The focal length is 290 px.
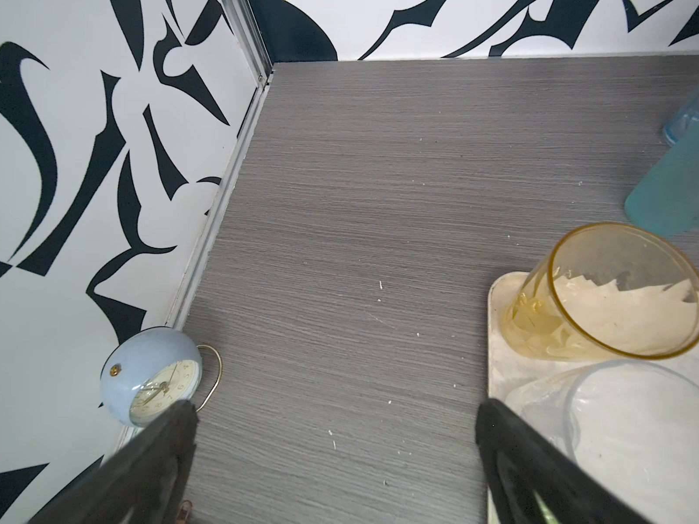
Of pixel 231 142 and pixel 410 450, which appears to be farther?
pixel 231 142

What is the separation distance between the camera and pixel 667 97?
0.403 meters

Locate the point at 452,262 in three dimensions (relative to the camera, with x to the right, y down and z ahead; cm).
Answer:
(12.1, 0.0, 35.7)

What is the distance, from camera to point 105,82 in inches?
11.33

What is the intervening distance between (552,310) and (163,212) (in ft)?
1.456

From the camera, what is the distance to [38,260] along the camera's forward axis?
257 millimetres

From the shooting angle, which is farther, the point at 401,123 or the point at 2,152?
the point at 401,123

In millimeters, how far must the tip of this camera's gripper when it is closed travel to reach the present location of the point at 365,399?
237

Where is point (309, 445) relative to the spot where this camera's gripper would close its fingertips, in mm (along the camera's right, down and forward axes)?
(-36, 129, 210)

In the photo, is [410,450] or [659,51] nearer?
[410,450]

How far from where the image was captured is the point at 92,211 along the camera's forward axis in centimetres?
29.7

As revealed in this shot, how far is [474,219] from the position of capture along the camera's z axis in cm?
37.4

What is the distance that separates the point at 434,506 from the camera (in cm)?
27.9

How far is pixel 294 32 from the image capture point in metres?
0.494

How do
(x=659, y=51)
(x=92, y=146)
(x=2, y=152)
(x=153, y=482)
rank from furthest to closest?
(x=659, y=51)
(x=92, y=146)
(x=2, y=152)
(x=153, y=482)

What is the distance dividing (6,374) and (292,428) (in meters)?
0.264

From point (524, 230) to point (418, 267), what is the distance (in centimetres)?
13.0

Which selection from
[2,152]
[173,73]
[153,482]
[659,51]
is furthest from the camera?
[659,51]

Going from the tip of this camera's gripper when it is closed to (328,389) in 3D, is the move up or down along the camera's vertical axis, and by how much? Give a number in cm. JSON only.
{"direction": "down", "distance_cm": 8.2}

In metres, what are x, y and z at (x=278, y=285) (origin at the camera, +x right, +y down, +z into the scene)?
(-0.091, 0.028, 0.372)

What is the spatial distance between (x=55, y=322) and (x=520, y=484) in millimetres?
393

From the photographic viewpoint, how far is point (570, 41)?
0.456 metres

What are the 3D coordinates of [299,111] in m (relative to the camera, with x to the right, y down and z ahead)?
(-0.083, -0.236, 0.478)

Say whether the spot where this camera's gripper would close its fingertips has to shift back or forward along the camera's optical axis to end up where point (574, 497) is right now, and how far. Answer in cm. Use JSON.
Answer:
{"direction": "back", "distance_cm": 2.9}

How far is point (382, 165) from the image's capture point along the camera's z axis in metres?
0.421

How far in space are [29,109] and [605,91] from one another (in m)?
0.660

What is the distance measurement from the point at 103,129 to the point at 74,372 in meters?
0.248
